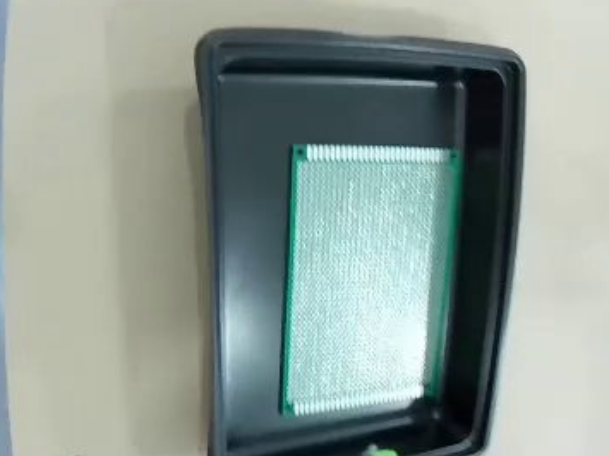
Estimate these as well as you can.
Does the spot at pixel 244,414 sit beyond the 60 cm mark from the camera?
no
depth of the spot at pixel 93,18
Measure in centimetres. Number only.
20.5
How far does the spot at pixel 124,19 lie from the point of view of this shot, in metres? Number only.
0.209
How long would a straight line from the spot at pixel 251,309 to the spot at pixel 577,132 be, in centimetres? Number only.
19.3
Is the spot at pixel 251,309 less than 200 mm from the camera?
no
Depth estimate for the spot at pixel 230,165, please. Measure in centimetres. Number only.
23.4
